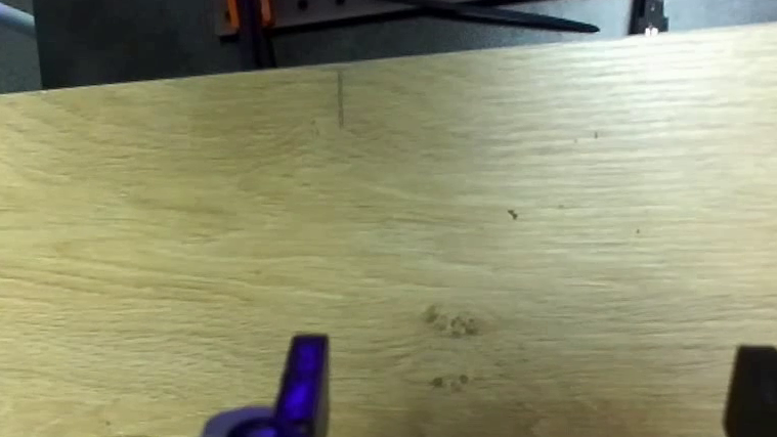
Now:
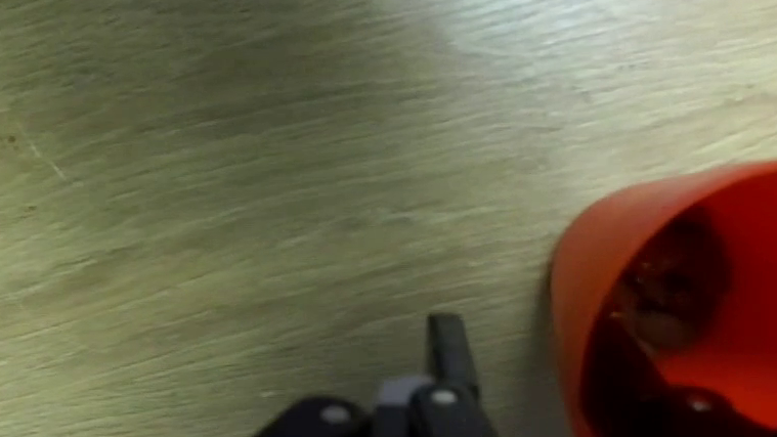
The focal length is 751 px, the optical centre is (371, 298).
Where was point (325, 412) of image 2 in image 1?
on the gripper
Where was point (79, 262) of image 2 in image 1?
out of view
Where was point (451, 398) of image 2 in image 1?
on the gripper
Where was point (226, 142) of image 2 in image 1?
out of view
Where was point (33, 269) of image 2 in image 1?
out of view
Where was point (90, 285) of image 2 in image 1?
out of view
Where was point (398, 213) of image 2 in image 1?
out of view
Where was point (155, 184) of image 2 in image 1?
out of view
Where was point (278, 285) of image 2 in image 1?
out of view
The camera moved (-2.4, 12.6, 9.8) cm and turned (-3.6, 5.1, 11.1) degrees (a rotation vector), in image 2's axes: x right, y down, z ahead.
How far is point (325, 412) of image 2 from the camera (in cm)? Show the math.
Match in image 1: it moves with the camera, so can't triangulate
Depth by eye ≈ 12.6 cm
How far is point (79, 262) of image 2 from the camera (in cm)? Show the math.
Match in image 1: out of view, so can't triangulate
Depth by eye ≈ 28.0 cm
